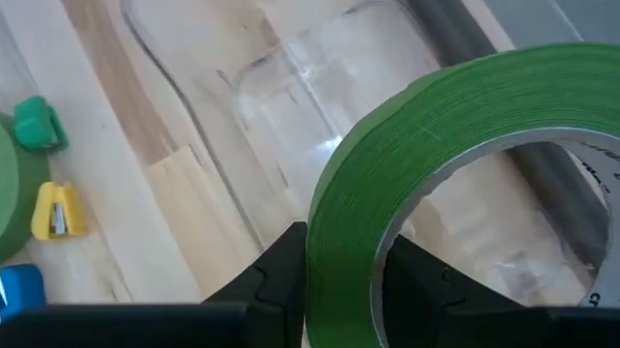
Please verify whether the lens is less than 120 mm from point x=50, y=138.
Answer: No.
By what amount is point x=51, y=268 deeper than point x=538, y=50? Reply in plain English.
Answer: About 159 mm further away.
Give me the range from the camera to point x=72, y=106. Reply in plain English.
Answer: It's about 248 mm away.
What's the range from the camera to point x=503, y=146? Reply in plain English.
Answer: Estimated at 79 mm.
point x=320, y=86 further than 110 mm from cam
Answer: Yes.
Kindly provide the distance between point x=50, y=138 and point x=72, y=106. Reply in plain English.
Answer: I'd say 33 mm.
